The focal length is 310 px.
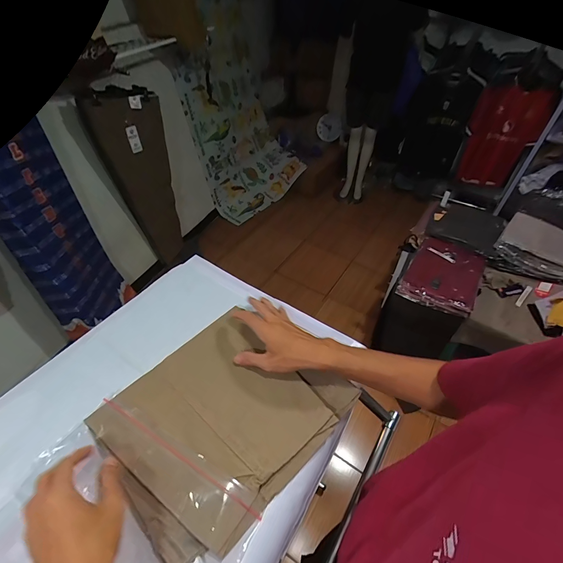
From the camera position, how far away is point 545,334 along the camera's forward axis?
1.161 meters

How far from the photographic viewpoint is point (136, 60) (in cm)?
153.7

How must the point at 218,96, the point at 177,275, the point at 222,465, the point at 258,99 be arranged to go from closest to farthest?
the point at 222,465 < the point at 177,275 < the point at 218,96 < the point at 258,99

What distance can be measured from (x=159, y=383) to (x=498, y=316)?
128.7 cm

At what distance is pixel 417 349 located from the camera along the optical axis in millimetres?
1460

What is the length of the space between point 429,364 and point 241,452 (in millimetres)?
292

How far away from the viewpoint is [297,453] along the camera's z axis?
42.6 centimetres

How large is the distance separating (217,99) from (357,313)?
1720mm

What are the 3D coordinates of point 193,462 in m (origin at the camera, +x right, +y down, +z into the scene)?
(-0.115, 0.238, 0.411)

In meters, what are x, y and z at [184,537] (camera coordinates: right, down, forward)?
(-0.112, 0.296, 0.362)

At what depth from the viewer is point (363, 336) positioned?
1705mm

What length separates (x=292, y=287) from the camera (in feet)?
6.725

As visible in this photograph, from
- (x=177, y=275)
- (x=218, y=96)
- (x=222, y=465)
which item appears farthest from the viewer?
(x=218, y=96)

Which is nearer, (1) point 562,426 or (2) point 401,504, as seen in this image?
(1) point 562,426

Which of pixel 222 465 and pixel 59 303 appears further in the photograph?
pixel 59 303

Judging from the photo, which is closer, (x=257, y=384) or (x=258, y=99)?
(x=257, y=384)

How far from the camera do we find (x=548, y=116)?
1.684m

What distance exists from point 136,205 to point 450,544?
1.898 m

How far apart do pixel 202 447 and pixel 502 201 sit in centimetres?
231.3

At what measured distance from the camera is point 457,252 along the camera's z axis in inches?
54.26

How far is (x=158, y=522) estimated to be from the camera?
1.225 ft

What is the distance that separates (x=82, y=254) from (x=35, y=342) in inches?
18.53

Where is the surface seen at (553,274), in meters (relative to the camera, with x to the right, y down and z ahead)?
(1.076, -0.029, 1.236)
